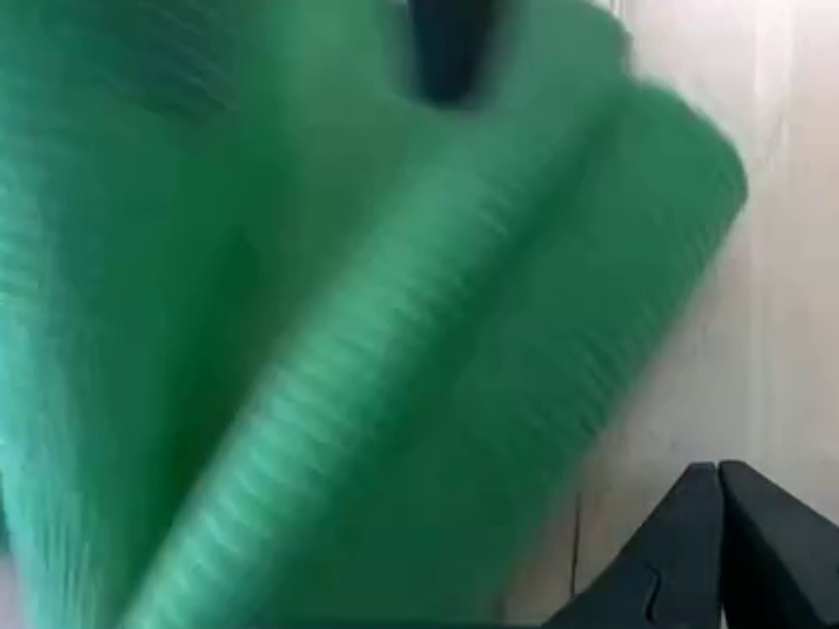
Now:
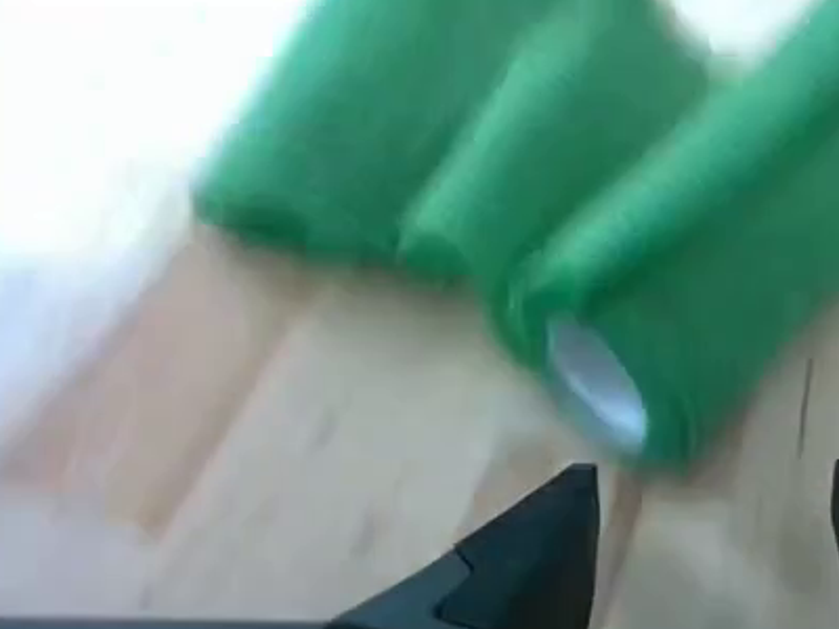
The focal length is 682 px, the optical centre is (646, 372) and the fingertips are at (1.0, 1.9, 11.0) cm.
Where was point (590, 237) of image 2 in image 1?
[160, 604]
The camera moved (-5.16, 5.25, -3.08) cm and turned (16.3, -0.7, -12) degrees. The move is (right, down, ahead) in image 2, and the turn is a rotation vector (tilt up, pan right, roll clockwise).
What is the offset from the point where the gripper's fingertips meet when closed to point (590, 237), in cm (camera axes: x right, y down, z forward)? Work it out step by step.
In image 1: (160, 604)
Lens distortion: small
With the camera's turn undone = (160, 604) rotated by (-16.3, 0.7, 12) degrees = (48, 718)
Shift in x = 48 − 590 = -542 px
Pixels from centre = 48 − 646 = -598 px
Depth = (focal length × move right − pixels from centre × move ahead) / shift = (682 × (-5.16) − (-598) × (-3.08)) / (-542) = (-3519.12 − 1841.84) / (-542) = -5360.96 / (-542) = 9.9 cm
Right of the camera = (x − centre x) × depth / focal length = (590 − 646) × 9.9 / 682 = -0.8 cm
Down from the camera = (y − centre y) × depth / focal length = (237 − 372) × 9.9 / 682 = -2.0 cm
From the fingertips = (right, down, depth) − fingertips = (-0.8, -2.0, 9.9) − (1.0, 1.9, 11.0) = (-1.8, -3.9, -1.1) cm
Between the fingers? no
